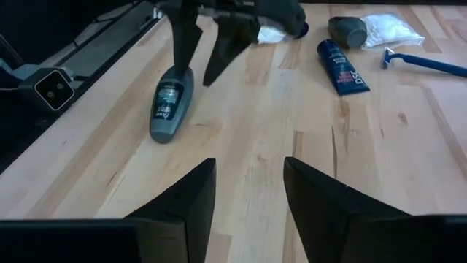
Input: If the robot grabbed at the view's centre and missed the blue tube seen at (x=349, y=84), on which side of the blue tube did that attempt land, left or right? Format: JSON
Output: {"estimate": "left"}
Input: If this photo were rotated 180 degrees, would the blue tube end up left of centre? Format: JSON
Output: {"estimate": "yes"}
